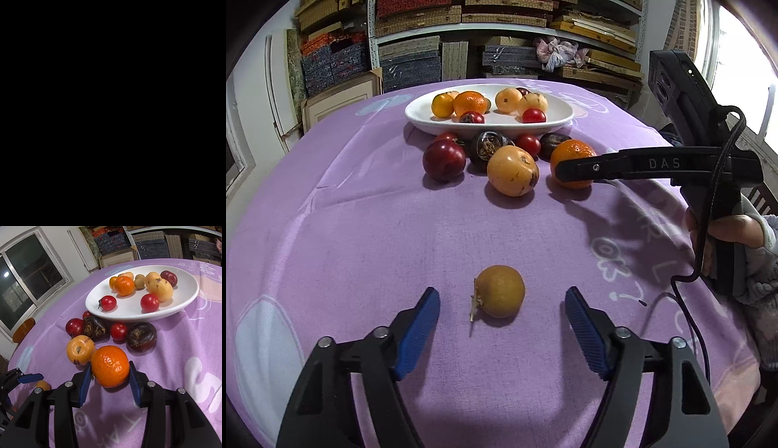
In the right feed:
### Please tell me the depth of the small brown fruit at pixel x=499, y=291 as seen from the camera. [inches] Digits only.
4

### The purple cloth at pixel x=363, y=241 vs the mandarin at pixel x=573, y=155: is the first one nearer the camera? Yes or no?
yes

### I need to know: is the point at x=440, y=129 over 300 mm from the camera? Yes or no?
no

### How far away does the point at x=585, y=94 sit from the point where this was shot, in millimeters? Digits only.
556

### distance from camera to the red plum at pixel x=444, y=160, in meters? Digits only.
0.17

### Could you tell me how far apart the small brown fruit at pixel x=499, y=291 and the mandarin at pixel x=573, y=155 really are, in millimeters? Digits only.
136

